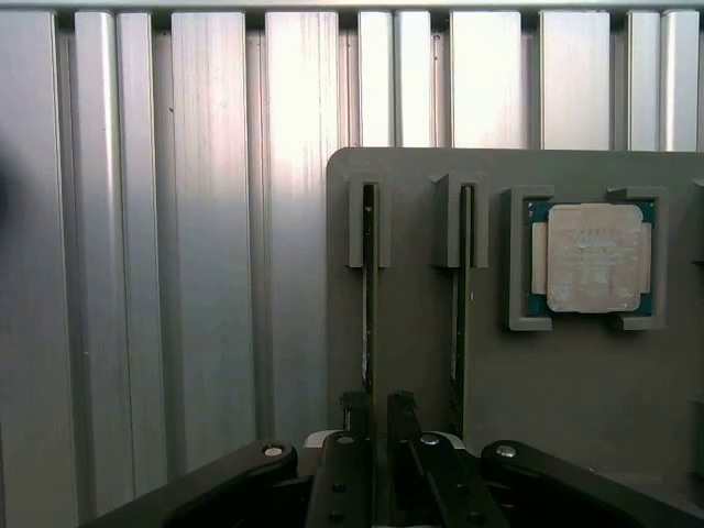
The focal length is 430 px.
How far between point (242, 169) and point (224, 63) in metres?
0.047

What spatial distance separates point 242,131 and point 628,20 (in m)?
0.177

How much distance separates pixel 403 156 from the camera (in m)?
0.182

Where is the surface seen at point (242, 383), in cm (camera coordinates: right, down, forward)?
(-4.7, 5.0, 19.0)

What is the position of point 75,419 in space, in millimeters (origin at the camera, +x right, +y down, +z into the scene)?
(-121, 66, 189)

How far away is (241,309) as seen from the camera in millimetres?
189

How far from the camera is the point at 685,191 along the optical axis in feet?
0.609

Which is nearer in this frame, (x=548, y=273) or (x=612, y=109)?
(x=548, y=273)

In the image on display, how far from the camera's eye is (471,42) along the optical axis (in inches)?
7.38

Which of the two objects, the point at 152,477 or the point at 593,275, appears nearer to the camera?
the point at 593,275

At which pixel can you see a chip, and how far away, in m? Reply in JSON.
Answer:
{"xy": [591, 257], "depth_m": 0.170}

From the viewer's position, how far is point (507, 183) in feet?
0.596

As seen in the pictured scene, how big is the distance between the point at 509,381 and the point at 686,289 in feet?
0.284

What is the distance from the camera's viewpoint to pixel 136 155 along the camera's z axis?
0.185 metres

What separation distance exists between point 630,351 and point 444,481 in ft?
0.473

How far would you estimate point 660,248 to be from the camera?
0.565 ft

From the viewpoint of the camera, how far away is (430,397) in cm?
18.3
